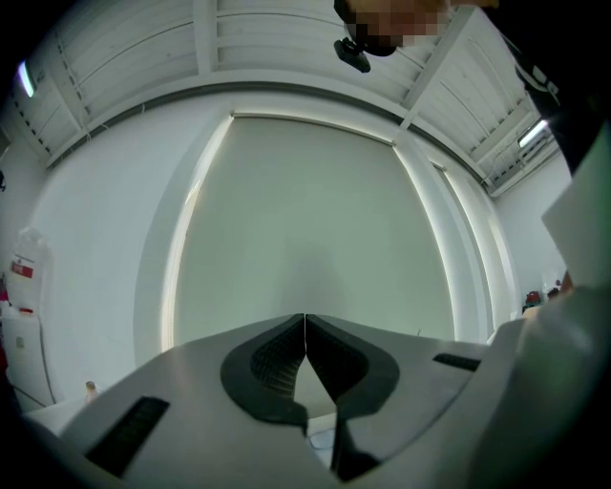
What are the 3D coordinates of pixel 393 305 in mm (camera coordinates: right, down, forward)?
(444, 308, 633)

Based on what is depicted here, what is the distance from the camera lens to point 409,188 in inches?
40.73

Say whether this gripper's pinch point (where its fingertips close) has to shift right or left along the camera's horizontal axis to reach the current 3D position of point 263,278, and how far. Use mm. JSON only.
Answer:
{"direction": "left", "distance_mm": 178}

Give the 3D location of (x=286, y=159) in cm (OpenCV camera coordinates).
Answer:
(-11.8, -52.3, 81.4)

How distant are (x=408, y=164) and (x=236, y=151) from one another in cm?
149.6

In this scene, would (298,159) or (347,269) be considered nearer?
(347,269)

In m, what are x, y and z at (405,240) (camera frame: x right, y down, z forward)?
(0.624, -0.026, 0.803)

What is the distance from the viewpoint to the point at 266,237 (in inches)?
24.17

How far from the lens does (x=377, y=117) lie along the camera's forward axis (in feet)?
3.520

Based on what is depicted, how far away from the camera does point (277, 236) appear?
62.7cm

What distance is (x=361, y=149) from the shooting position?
1069 mm

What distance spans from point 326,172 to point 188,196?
2.569 ft

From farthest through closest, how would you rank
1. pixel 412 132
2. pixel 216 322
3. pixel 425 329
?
pixel 412 132
pixel 425 329
pixel 216 322

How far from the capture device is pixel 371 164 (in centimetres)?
101.3

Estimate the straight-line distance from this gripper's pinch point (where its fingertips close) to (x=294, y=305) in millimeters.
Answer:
472

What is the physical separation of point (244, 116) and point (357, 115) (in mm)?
991

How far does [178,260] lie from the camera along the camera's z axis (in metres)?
0.481

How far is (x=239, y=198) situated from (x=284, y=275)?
0.435 meters

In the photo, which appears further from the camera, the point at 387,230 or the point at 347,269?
the point at 387,230

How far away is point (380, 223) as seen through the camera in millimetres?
799

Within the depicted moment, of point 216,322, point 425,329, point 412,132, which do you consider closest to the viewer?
point 216,322

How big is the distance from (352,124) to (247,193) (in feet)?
4.003

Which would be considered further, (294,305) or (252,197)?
(252,197)

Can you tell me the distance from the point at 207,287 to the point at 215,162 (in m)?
0.698

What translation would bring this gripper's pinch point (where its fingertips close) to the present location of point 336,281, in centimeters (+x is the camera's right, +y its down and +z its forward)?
(12.6, 10.9, 50.4)

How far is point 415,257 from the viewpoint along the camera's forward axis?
0.779 metres

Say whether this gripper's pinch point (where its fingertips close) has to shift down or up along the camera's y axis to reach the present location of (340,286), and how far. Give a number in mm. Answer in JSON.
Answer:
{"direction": "down", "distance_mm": 130}
